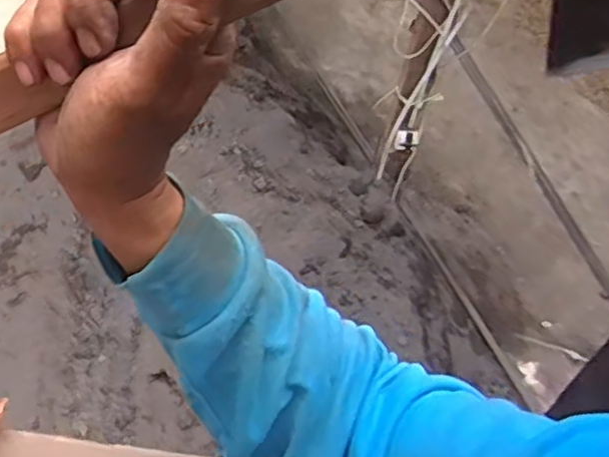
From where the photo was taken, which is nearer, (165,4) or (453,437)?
(165,4)

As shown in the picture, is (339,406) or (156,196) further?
(339,406)

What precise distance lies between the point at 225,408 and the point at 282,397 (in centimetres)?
2.9

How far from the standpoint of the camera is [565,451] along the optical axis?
316mm

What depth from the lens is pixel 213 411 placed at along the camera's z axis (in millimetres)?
358

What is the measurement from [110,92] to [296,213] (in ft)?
7.777

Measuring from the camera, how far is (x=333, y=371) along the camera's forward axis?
14.75 inches

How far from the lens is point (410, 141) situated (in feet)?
8.789

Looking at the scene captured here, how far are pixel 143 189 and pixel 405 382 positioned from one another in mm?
193

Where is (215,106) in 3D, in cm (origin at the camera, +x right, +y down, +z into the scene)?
(-38.1, -52.7, 284.0)

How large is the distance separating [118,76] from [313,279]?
2.394m

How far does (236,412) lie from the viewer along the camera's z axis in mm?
352

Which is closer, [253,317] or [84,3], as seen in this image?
[84,3]

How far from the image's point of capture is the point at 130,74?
0.228 meters

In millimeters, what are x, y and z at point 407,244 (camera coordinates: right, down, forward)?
(393, 48, 2840)

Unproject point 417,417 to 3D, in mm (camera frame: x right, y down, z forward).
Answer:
(53, 91, 366)

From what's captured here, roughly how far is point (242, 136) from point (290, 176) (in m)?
0.274

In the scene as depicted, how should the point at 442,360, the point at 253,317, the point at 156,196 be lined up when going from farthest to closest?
1. the point at 442,360
2. the point at 253,317
3. the point at 156,196

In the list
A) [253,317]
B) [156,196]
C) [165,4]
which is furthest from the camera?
[253,317]

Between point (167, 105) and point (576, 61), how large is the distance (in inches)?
5.47

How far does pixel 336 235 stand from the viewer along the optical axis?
2.638 metres

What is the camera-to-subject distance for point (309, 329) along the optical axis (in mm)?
371

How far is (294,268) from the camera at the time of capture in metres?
2.549
